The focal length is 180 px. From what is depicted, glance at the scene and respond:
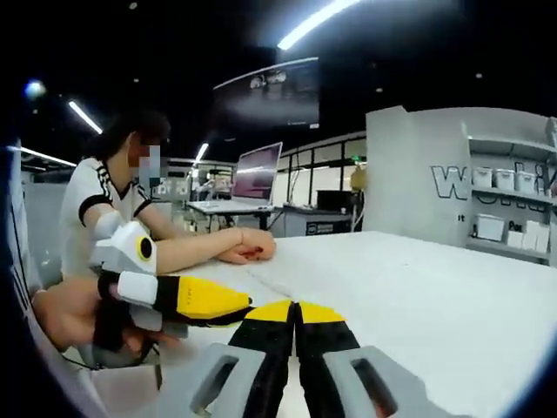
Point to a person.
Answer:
[104,196]

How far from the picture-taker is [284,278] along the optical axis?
375 mm

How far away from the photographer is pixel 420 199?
2151mm

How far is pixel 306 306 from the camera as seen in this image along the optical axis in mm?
100

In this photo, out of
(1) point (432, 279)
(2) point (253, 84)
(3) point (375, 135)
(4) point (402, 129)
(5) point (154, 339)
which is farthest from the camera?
(3) point (375, 135)

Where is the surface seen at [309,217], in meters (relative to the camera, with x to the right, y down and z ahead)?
(0.269, 0.009, 2.386)

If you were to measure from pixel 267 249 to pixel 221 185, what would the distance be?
4856 mm

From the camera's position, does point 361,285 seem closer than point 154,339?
No

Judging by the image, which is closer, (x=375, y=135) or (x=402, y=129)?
(x=402, y=129)

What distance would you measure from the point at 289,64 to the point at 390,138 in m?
2.521

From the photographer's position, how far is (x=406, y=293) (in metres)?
0.293

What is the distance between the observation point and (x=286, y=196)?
5.332 m

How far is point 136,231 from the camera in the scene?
13.9cm

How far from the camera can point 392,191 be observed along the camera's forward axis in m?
2.480

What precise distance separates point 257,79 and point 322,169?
152.07 inches

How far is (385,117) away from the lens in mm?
2430

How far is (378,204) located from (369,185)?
1.130 feet

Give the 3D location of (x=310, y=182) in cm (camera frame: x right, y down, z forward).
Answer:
(55.7, -88.0, 467.5)
